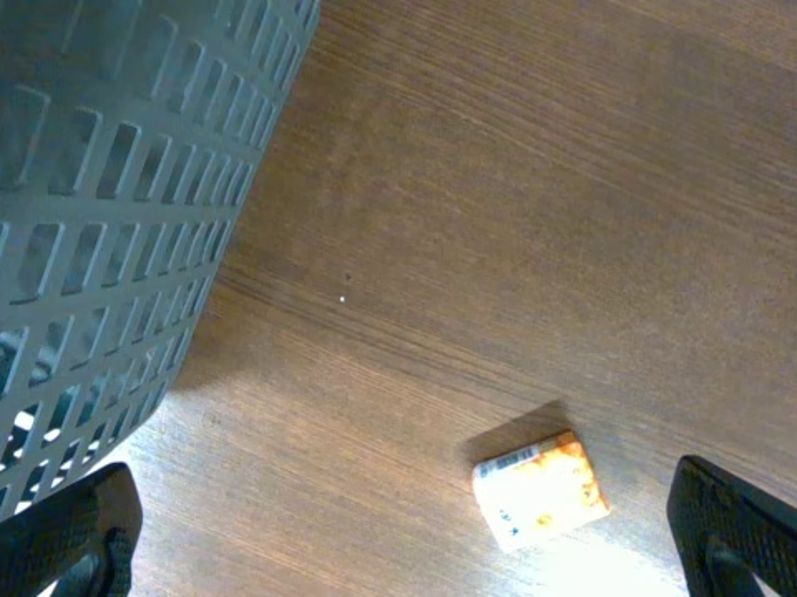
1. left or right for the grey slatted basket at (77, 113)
Left.
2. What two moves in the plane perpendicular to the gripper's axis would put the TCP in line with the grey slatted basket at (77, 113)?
3.7 in left and 2.1 in up.
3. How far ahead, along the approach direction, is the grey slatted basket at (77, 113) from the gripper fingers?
Roughly 3.5 in.
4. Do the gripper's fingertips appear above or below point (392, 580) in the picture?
Above.
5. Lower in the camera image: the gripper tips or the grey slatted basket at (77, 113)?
The gripper tips.
